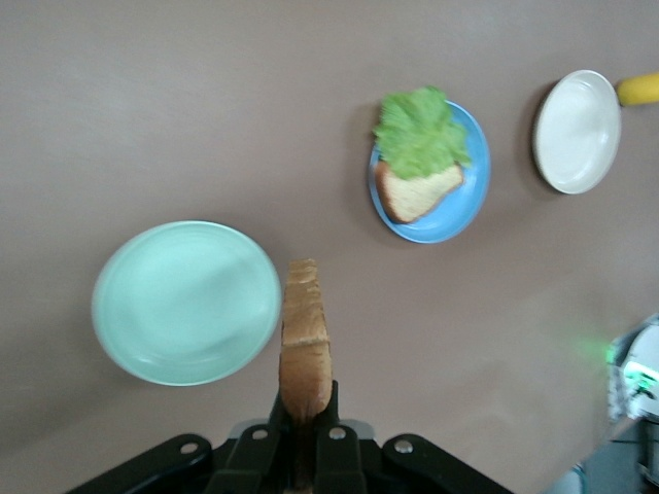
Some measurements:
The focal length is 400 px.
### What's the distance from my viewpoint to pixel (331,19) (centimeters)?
The depth is 48.2 cm.

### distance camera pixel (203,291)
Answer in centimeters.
48.1 cm from the camera.

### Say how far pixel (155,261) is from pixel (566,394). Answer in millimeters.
845 mm or so.

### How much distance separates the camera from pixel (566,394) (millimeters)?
It's about 835 mm away.

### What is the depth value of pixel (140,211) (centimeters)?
I'd estimate 44.0 cm.

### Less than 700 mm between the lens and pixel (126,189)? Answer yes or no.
Yes.

